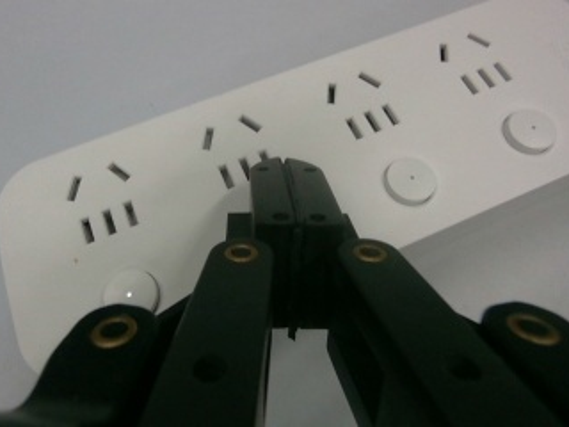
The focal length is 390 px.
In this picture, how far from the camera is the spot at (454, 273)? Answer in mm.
~137 mm
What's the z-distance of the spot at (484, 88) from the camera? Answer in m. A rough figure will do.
~0.13 m
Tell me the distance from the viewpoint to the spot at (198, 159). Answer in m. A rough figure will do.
~0.11 m
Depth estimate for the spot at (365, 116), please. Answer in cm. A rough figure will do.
~13 cm
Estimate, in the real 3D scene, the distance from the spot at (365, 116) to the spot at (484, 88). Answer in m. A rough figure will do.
~0.04 m
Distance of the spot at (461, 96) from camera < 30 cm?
yes
